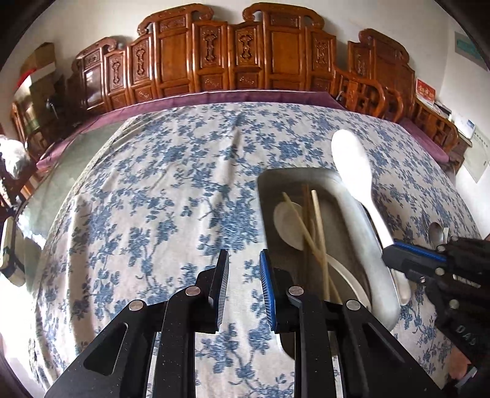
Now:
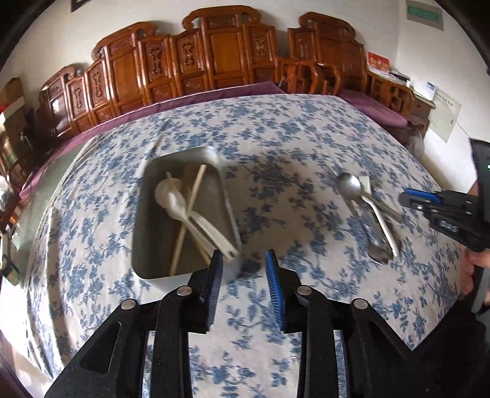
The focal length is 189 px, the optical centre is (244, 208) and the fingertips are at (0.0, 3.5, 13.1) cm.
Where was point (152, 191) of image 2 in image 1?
[267, 217]
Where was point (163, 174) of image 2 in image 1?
[276, 192]
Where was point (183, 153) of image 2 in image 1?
[300, 171]
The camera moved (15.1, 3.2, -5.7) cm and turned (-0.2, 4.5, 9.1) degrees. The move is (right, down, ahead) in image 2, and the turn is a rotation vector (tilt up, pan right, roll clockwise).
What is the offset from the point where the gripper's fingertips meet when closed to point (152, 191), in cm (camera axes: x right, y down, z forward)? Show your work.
Match in image 1: (267, 217)
Lens distortion: too large to triangulate
Depth: about 26.9 cm
Right of the camera: about -14.3 cm
Down from the camera: about -2.6 cm
From the fingertips = (right, down, depth) - fingertips = (-14.3, -2.6, 26.9) - (0.0, 3.5, 13.1) = (-14.3, -6.1, 13.8) cm
Between the fingers? no
